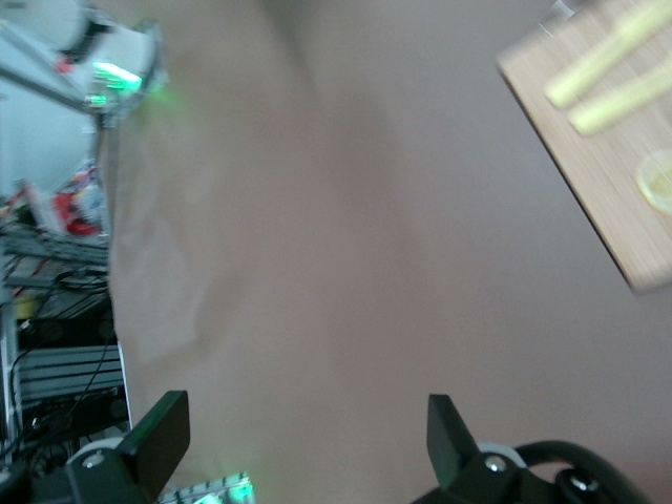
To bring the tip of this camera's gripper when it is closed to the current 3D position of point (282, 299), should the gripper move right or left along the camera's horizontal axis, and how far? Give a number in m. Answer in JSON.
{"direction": "left", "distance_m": 0.081}

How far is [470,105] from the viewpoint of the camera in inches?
22.44

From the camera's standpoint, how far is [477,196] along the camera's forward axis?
54.8 cm

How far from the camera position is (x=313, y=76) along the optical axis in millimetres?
709

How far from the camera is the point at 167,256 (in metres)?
0.815

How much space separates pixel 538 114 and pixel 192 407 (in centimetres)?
72.2

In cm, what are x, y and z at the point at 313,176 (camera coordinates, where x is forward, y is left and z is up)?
(67.7, 4.2, 12.8)

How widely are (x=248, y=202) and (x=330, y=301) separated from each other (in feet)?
0.821

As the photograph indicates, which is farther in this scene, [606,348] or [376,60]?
[376,60]

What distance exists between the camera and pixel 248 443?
66.2cm

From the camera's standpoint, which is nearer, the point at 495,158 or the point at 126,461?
the point at 126,461

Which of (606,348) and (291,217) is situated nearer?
(606,348)

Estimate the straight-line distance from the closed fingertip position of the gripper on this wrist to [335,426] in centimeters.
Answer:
47.3

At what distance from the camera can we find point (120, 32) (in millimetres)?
873

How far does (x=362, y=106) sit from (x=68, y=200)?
2034 mm

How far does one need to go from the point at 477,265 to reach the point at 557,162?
160 mm

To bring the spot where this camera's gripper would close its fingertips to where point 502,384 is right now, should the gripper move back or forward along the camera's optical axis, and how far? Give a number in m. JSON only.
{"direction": "forward", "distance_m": 0.336}

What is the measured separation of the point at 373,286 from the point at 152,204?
1.774 feet

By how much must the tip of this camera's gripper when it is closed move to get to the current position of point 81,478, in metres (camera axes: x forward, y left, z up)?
(-0.066, 0.052, 0.005)

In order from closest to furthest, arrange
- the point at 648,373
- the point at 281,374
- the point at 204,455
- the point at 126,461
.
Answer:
the point at 126,461
the point at 648,373
the point at 281,374
the point at 204,455

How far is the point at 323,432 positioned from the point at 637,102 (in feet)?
1.935

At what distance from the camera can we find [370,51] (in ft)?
2.171

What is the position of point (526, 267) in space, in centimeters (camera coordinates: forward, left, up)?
(50.7, -23.5, -1.7)

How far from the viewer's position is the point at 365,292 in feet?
1.979

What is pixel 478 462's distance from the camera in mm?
106

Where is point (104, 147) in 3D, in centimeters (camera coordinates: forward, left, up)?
(97.8, 56.9, 25.8)

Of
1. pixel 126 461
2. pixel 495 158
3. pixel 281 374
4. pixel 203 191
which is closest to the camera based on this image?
pixel 126 461
